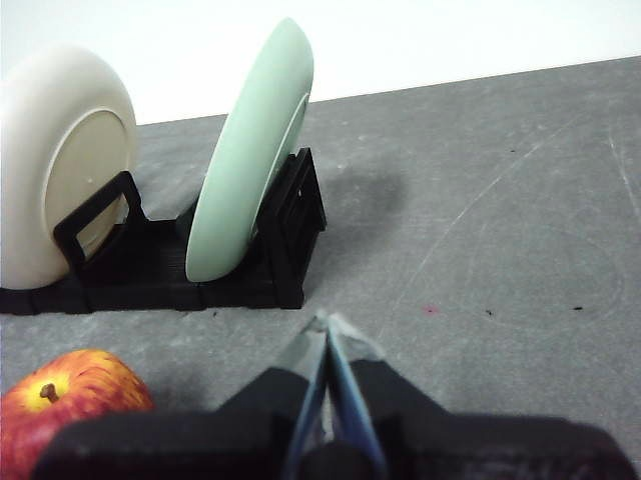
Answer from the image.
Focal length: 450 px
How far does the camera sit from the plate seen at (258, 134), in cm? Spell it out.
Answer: Twenty-five centimetres.
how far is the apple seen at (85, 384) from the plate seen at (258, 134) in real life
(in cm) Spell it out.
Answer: Fifteen centimetres.
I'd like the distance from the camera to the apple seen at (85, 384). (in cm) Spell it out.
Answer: Twenty-one centimetres.
